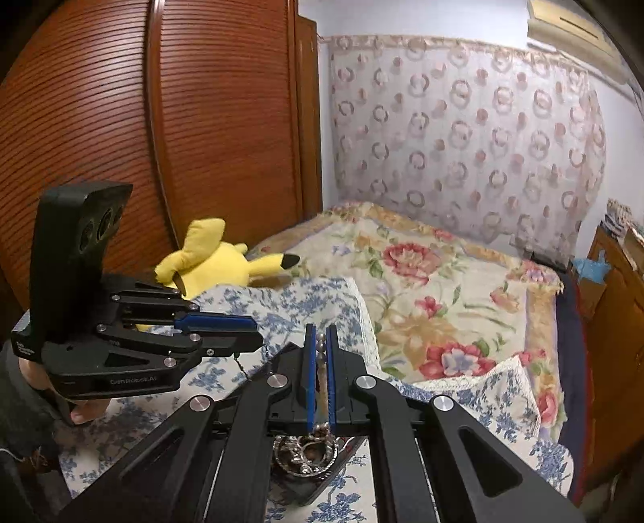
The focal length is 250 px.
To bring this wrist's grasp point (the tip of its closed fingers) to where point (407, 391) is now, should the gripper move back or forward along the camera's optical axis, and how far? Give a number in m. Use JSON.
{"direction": "forward", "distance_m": 0.133}

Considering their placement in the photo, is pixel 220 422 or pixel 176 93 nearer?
pixel 220 422

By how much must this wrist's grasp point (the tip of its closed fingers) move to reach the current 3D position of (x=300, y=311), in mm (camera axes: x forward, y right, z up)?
(578, -57, -79)

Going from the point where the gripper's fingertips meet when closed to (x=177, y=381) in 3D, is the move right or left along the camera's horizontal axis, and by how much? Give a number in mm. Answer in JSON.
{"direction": "left", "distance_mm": 78}

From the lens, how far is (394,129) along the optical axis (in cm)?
166.9

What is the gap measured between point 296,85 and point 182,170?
0.716m

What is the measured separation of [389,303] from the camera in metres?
0.785

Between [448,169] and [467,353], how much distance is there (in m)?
1.522

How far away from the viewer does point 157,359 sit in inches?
4.08

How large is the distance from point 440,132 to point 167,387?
78.91 inches

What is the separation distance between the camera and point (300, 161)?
1227 mm

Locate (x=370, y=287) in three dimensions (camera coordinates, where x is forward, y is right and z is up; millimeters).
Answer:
(868, 176, -55)

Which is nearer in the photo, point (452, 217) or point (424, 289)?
point (424, 289)

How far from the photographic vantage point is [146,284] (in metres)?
0.166

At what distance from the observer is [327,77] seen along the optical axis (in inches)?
66.89

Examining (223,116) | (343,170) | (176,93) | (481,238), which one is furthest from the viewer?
(343,170)

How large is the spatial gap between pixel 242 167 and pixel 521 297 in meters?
1.289

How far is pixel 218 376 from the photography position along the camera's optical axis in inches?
11.57

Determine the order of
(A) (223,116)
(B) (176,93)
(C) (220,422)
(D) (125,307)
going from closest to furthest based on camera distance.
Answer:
1. (C) (220,422)
2. (D) (125,307)
3. (B) (176,93)
4. (A) (223,116)

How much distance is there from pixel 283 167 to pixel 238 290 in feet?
2.938

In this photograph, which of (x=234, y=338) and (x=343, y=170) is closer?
(x=234, y=338)

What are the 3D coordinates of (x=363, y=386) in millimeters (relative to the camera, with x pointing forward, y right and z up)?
(76, 14, -38)

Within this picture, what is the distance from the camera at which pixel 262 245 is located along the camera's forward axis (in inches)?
41.54

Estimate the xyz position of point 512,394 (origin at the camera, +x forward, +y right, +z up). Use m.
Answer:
(0.438, 0.498, -0.319)

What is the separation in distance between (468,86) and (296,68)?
4.034ft

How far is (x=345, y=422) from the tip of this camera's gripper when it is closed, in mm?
65

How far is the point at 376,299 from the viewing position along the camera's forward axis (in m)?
0.802
